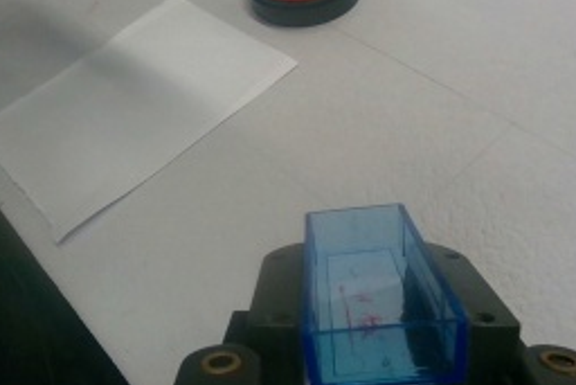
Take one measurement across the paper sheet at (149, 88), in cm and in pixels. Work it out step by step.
Actual span ≈ 14.6 cm
Endpoints: (18, 183), (232, 29)
Apparent span = √((232 − 18)² + (183 − 29)²) = 264 px
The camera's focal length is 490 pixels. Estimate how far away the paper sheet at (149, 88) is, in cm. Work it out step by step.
Distance from the camera = focal length × actual span / apparent span = 490 × 14.6 / 264 = 27.1 cm
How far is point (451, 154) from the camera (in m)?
0.223
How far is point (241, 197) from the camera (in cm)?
22.4
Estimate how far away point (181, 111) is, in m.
0.257
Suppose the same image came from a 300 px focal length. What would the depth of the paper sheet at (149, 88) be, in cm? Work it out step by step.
Distance from the camera = focal length × actual span / apparent span = 300 × 14.6 / 264 = 16.6 cm
